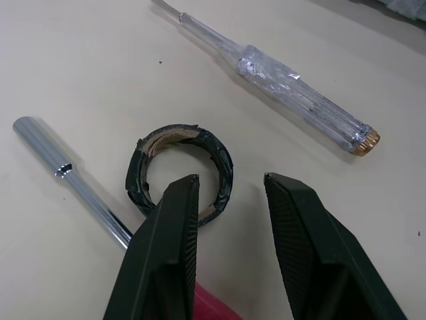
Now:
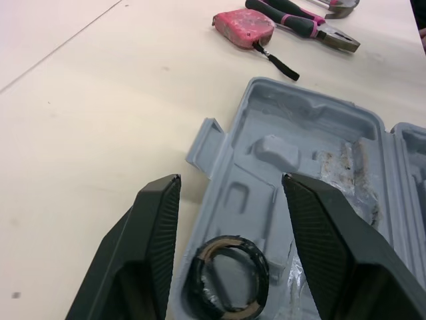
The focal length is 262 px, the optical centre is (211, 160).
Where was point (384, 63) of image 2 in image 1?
out of view
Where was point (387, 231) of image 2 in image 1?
out of view
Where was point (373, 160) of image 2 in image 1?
out of view
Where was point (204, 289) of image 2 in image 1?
out of view
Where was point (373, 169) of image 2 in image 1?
out of view
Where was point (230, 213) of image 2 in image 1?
out of view
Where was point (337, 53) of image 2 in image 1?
out of view
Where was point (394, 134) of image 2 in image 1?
out of view
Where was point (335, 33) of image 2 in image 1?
out of view
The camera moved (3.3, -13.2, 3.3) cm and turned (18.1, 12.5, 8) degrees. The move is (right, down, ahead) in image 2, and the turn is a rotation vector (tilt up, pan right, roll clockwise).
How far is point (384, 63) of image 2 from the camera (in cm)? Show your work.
Same point in image 1: out of view, so can't triangulate
Depth: about 31.8 cm
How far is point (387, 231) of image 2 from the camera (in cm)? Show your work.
Same point in image 1: out of view, so can't triangulate
Depth: about 16.8 cm
